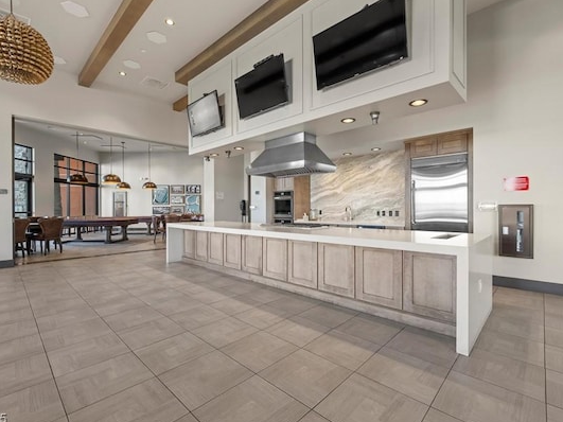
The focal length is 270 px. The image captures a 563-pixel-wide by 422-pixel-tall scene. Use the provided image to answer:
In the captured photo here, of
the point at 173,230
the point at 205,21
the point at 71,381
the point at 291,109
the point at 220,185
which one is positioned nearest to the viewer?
the point at 71,381

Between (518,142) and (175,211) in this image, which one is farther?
(175,211)

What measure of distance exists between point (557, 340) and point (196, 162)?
12676 millimetres

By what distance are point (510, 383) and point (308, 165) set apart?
280 centimetres

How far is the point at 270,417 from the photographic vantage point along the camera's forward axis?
146 cm

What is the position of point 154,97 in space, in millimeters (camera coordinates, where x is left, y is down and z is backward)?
(3248, -2926, -6937)

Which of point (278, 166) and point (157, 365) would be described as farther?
point (278, 166)

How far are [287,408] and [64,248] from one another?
8833 millimetres

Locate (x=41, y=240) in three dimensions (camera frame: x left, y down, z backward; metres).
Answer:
(5.65, 0.68, -6.53)

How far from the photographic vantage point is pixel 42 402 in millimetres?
1598

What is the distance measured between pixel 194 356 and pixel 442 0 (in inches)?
135

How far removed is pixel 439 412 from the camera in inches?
57.8

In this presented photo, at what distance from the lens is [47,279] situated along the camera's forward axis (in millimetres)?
4340

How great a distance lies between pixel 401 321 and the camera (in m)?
2.63

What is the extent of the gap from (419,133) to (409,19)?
2.33 m

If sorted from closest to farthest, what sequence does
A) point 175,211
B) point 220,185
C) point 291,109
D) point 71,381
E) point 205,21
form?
point 71,381 → point 291,109 → point 205,21 → point 220,185 → point 175,211

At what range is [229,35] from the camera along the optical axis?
4.28 m

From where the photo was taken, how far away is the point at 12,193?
17.5 ft

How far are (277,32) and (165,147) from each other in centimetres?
992

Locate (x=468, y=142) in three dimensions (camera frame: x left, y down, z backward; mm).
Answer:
(-2853, -1050, -4069)

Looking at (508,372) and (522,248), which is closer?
(508,372)

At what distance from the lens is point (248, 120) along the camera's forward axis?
159 inches

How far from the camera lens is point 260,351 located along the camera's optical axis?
2125mm
